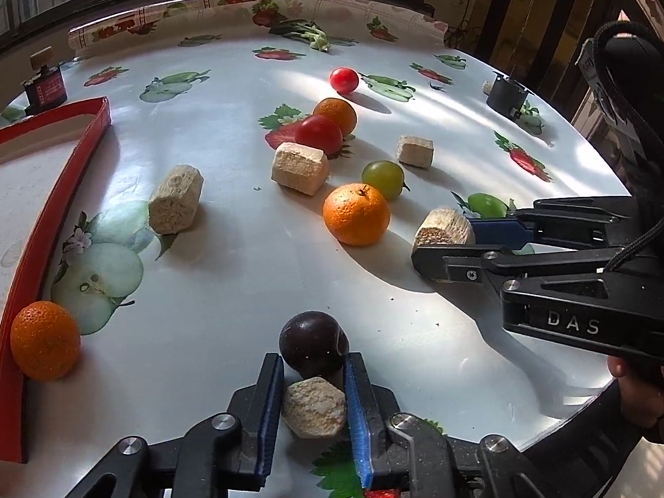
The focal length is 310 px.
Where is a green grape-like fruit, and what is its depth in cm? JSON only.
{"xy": [382, 179], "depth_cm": 18.5}
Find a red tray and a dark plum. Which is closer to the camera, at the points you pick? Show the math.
Red tray: at (90, 152), depth ≈ 18.7 cm
Dark plum: at (313, 343), depth ≈ 11.3 cm
Comparison: 11.3 < 18.7
Answer: dark plum
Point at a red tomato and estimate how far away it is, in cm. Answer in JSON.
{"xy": [319, 134], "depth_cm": 20.1}
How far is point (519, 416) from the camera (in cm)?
12.6
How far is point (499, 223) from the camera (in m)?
0.15
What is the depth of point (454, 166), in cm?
24.3
